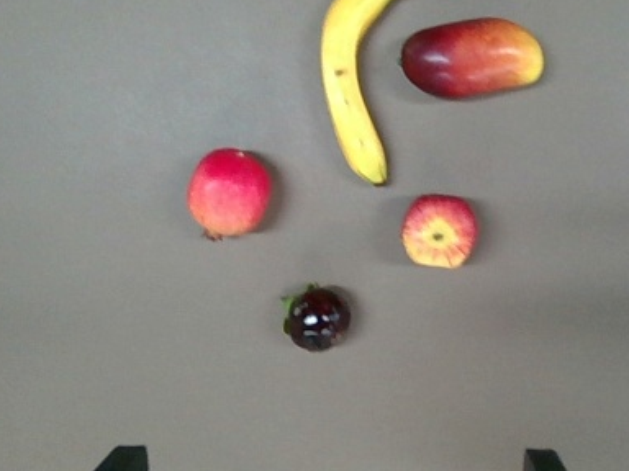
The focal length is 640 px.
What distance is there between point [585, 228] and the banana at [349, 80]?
26.0 cm
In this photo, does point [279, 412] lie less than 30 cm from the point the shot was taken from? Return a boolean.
False
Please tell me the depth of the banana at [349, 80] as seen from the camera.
56.7 cm
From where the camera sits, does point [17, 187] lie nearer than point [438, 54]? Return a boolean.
False
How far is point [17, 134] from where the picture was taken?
67.0 cm
